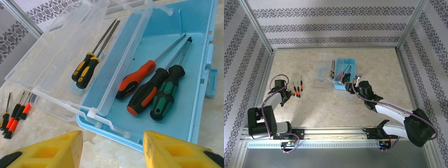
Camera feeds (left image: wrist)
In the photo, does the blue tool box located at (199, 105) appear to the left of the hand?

No

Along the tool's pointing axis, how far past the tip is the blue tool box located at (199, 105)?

Roughly 0.050 metres.

